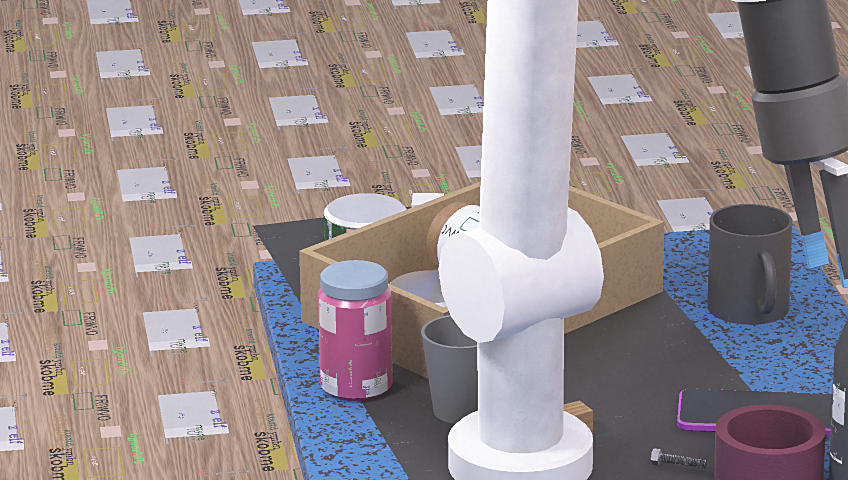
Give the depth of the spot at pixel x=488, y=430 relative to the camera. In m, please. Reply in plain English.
2.88 metres from the camera.

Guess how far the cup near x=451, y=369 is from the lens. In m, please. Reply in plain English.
2.97 metres.

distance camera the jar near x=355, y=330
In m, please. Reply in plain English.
3.01 metres, roughly.

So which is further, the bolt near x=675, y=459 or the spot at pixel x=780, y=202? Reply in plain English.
I'd go with the spot at pixel x=780, y=202.

